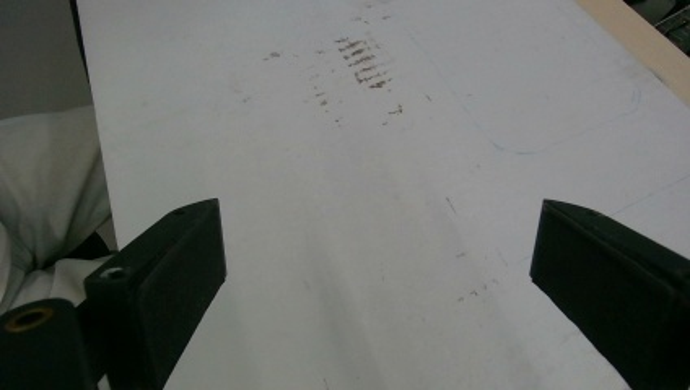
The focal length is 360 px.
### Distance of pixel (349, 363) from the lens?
22.1 centimetres

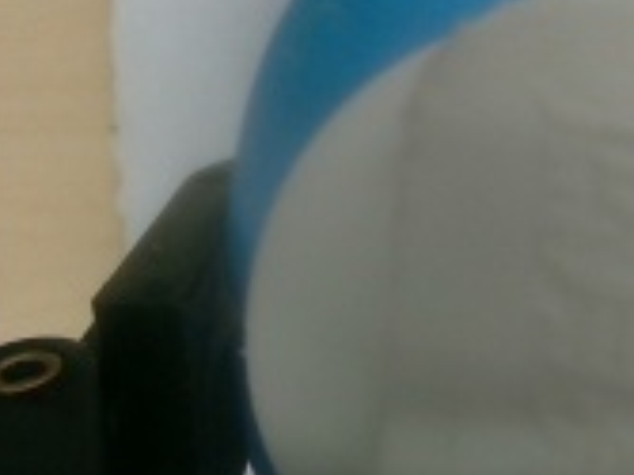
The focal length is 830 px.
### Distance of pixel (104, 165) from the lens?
42.3 centimetres

